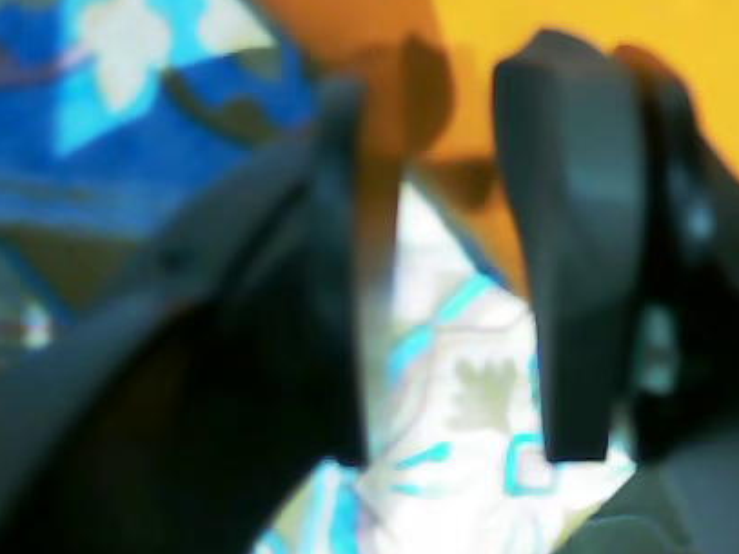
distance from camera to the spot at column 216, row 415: 9 centimeters
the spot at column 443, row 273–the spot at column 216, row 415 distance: 10 centimeters
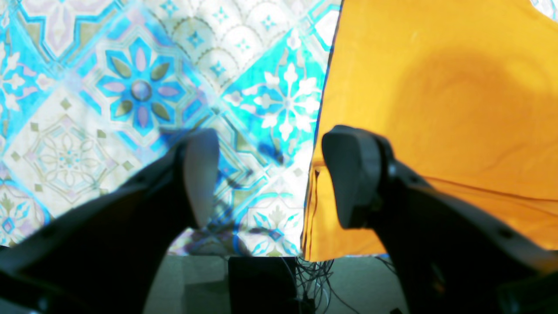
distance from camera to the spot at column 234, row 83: 21 centimeters
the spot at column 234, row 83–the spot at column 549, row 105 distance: 33 centimeters
